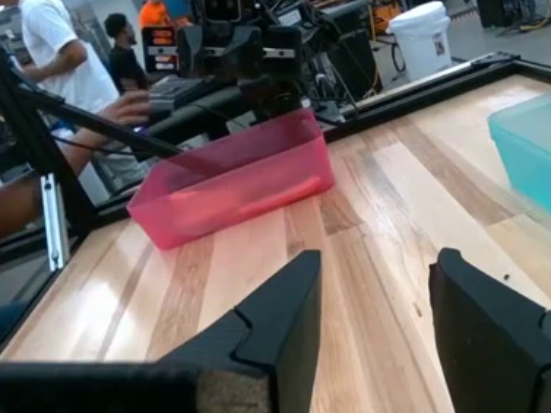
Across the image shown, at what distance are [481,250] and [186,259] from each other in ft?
1.096

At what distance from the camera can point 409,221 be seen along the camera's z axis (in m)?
0.427

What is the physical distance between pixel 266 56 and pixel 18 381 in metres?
0.554

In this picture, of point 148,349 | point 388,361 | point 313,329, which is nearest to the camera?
point 313,329

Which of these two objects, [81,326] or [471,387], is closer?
[471,387]

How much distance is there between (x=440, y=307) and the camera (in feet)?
0.304

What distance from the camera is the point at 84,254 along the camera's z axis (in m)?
0.709

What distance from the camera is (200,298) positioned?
47.3 cm

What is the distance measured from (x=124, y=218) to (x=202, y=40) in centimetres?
38.4

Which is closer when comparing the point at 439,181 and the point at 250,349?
the point at 250,349

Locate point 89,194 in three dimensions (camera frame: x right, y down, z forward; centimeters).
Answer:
(-32.8, -2.2, 88.8)

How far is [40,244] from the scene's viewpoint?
88.7 cm

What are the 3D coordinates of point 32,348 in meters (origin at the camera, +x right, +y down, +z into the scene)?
(-0.244, 0.143, 0.513)

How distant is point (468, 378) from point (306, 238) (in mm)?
396

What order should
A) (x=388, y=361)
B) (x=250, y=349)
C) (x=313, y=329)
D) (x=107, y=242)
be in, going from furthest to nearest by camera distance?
1. (x=107, y=242)
2. (x=388, y=361)
3. (x=313, y=329)
4. (x=250, y=349)

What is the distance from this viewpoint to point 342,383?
11.91 inches

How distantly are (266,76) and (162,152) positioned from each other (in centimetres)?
27.9

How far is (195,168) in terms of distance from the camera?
2.510 ft

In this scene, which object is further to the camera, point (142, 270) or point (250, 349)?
point (142, 270)

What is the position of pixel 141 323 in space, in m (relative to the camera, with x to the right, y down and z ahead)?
(-0.127, 0.112, 0.477)

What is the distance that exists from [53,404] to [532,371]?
0.054m

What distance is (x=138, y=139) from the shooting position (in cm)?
78.8

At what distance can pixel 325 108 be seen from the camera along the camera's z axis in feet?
2.574
